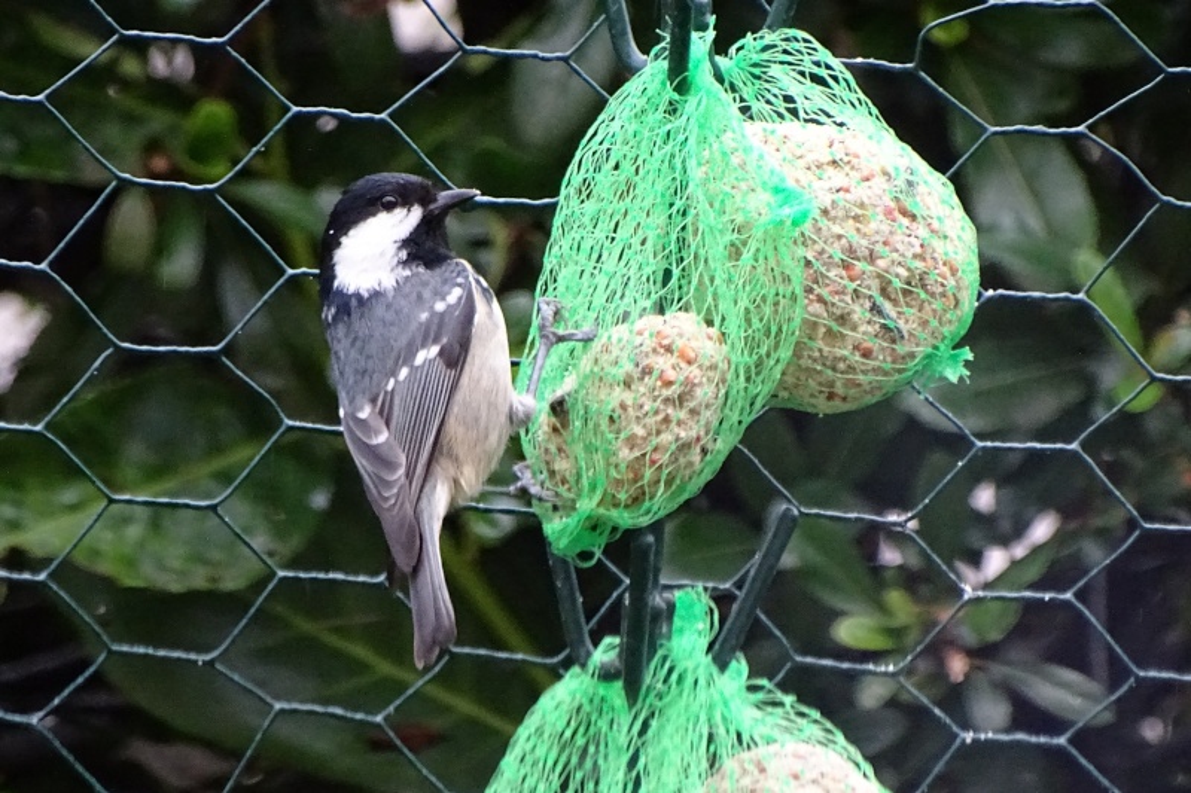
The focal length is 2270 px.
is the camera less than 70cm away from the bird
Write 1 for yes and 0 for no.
1
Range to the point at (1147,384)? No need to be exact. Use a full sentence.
Looking through the camera, the point at (1147,384) is about 50cm away.
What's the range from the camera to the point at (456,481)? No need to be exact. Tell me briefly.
The point at (456,481) appears at a camera distance of 48cm.
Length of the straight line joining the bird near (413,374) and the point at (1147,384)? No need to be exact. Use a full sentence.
The Euclidean distance from the bird near (413,374) to the point at (1147,384) measures 16cm.
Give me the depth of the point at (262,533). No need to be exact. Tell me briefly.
From the lens, the point at (262,533) is about 52cm away.
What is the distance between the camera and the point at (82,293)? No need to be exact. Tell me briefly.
The scene depth at the point at (82,293) is 54cm.
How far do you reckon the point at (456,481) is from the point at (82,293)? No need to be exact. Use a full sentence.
The distance from the point at (456,481) to the point at (82,293) is 12cm.
